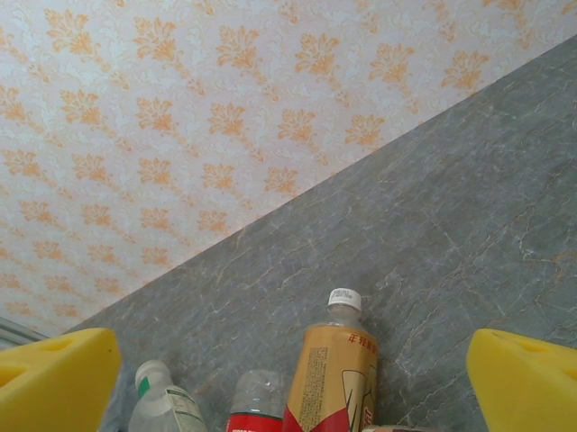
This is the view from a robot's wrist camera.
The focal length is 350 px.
> Find the wallpaper. Give the pixel, then the depth in cm.
column 179, row 135, 48.6 centimeters
